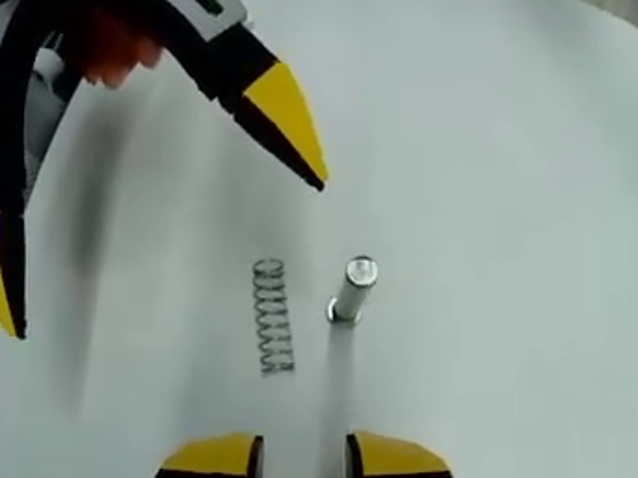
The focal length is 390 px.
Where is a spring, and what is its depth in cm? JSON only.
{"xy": [272, 322], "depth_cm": 18.6}
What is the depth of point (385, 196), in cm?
21.2
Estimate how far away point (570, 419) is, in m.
0.162
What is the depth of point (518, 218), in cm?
20.7
